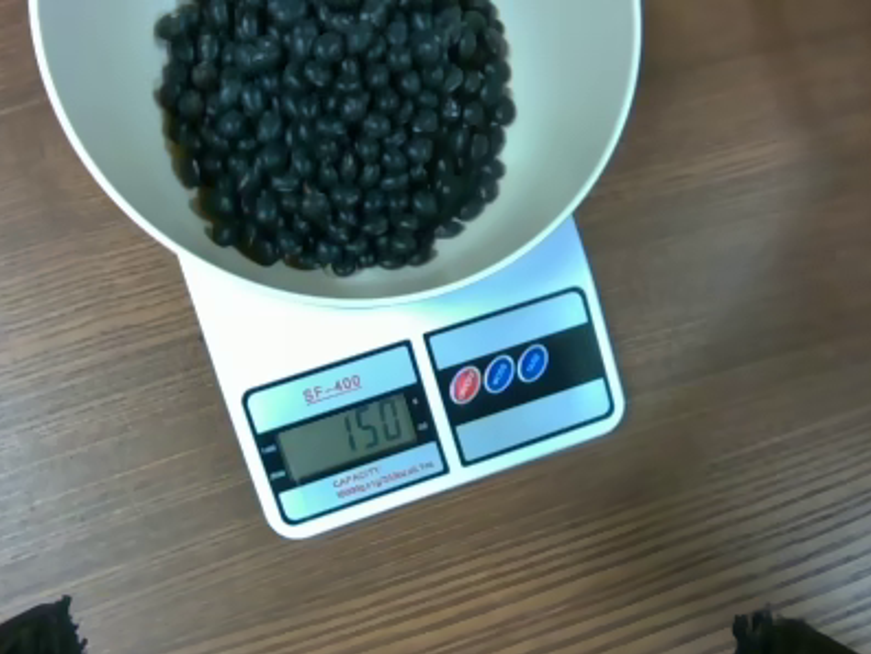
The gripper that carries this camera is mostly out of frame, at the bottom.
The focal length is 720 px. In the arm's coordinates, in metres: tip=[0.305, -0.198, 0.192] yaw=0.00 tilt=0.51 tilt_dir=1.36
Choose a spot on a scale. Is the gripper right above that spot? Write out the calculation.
Scale: pixel (437, 457)
Spot straight below the gripper: (370, 499)
Gap right in the picture ≈ 0.027 m
Gap up in the picture ≈ 0.016 m
Picture right, in the arm's axes = (cos(yaw), sin(yaw)) = (cos(0.00), sin(0.00)) = (1.000, 0.000)
Picture up, in the arm's axes = (-sin(yaw), cos(yaw)) = (0.000, 1.000)
Move = gap right * picture right + gap up * picture up = 0.027 * (1.000, 0.000) + 0.016 * (0.000, 1.000) = (0.027, 0.016) m
Goal = tip + move = (0.305, -0.198) + (0.027, 0.016) = (0.332, -0.182) m
Length of the move = sqrt(0.027^2 + 0.016^2) = 0.031 m
Lined up (within 0.02 m)? 0.031 >= 0.02, so no
